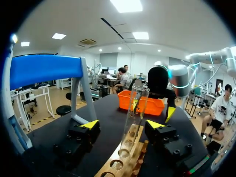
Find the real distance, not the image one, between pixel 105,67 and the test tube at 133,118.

They're about 630 centimeters apart.

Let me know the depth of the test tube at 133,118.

The camera is 9 centimeters from the test tube at 133,118.

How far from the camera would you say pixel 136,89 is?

Its depth is about 8 centimeters.

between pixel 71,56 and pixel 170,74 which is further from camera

Pixel 71,56 is deeper.

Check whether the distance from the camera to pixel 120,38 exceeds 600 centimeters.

No.

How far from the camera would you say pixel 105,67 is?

Maybe 591 centimeters.

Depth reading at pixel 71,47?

I'd estimate 337 centimeters.

